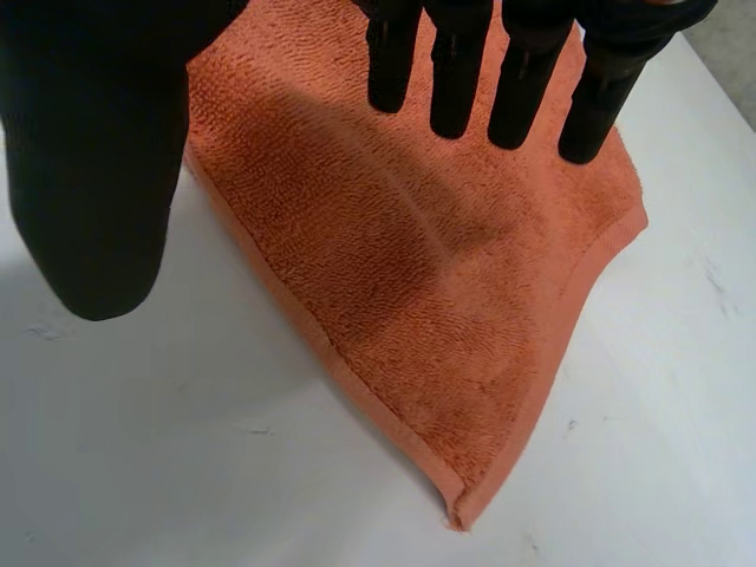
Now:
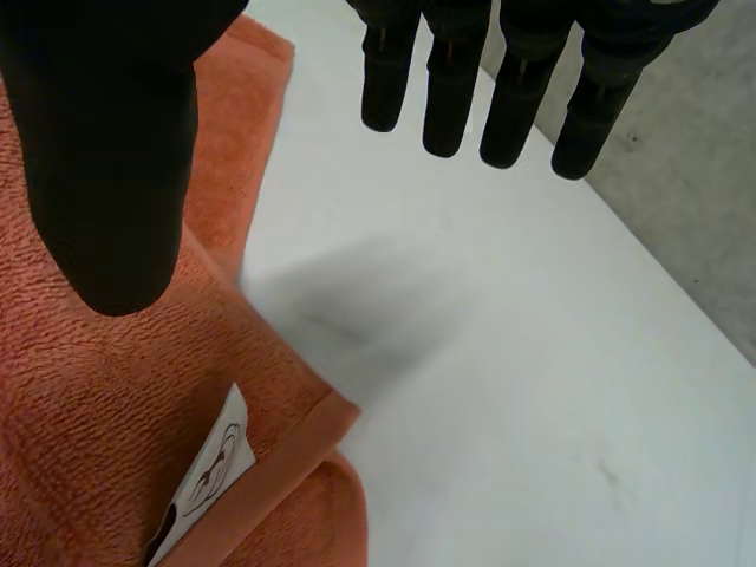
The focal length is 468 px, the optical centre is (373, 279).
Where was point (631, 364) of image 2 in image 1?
[731, 206]
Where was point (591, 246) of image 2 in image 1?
[692, 99]
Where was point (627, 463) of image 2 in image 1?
[730, 283]
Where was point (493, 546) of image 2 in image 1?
[628, 311]
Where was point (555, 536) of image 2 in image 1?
[676, 319]
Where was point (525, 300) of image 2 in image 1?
[639, 128]
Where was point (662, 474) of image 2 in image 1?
out of view
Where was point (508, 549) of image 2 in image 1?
[640, 317]
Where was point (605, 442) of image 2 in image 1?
[712, 261]
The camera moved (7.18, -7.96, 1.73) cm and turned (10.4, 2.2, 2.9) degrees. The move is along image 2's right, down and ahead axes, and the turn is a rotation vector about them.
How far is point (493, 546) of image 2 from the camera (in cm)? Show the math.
Match in image 1: (628, 311)
Lens distortion: small
With the camera's turn undone = (628, 311) rotated by (-10.4, -2.2, -2.9) degrees = (615, 384)
Parallax in y = 384 − 546 = -162 px
Pixels from centre = 384 − 279 = 105 px
Depth = (focal length × move down − pixels from centre × move ahead) / parallax = (468 × (-7.96) − 105 × 1.73) / (-162) = (-3725.28 − 181.65) / (-162) = -3906.93 / (-162) = 24.1 cm
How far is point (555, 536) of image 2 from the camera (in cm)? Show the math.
Match in image 1: (676, 319)
Lens distortion: small
With the camera's turn undone = (676, 319) rotated by (-10.4, -2.2, -2.9) degrees = (663, 390)
Parallax in y = 390 − 536 = -146 px
Pixels from centre = 390 − 279 = 111 px
Depth = (focal length × move down − pixels from centre × move ahead) / parallax = (468 × (-7.96) − 111 × 1.73) / (-146) = (-3725.28 − 192.03) / (-146) = -3917.31 / (-146) = 26.8 cm
